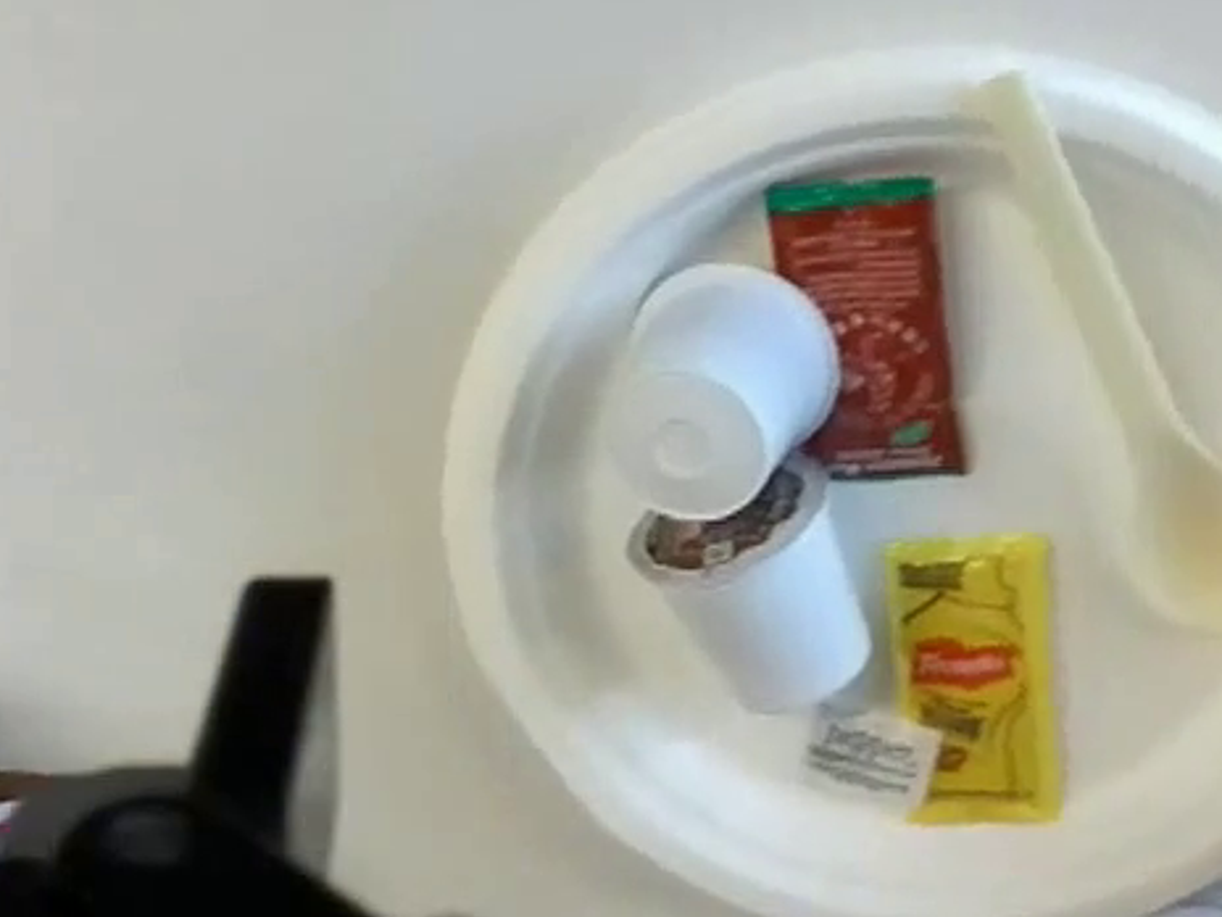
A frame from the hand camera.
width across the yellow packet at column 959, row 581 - 4 cm.
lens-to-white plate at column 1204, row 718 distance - 46 cm.
